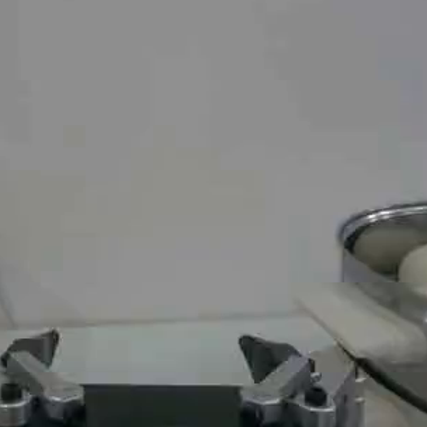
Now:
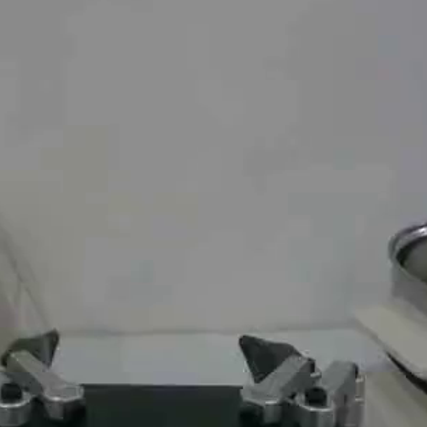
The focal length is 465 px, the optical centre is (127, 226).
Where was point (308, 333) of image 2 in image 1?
[269, 319]
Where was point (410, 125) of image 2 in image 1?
[366, 115]
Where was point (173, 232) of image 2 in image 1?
[136, 221]
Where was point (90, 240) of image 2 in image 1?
[53, 230]
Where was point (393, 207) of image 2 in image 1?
[351, 195]
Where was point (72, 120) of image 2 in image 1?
[32, 107]
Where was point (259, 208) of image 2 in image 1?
[220, 196]
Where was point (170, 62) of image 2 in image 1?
[131, 49]
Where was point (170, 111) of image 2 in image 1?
[132, 99]
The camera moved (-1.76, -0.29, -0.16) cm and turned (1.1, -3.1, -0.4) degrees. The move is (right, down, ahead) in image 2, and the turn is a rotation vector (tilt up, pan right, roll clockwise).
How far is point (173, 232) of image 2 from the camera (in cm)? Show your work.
In image 1: (136, 221)
Lens distortion: small
With the camera's turn undone = (136, 221) rotated by (-1.1, 3.1, 0.4) degrees = (161, 230)
Disparity in x = 161 - 173 = -12 px
Pixels from centre = 161 - 127 = 34 px
Depth = (focal length * move right - pixels from centre * move ahead) / disparity = (465 * (-1.76) - 34 * (-0.16)) / (-12) = (-818.4 - (-5.44)) / (-12) = -812.96 / (-12) = 67.7 cm
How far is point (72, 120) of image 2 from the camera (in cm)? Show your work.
In image 1: (32, 107)
Lens distortion: small
With the camera's turn undone = (32, 107) rotated by (-1.1, 3.1, 0.4) degrees = (59, 117)
Disparity in x = 59 - 72 = -13 px
Pixels from centre = 59 - 127 = -68 px
Depth = (focal length * move right - pixels from centre * move ahead) / disparity = (465 * (-1.76) - (-68) * (-0.16)) / (-13) = (-818.4 - 10.88) / (-13) = -829.28 / (-13) = 63.8 cm
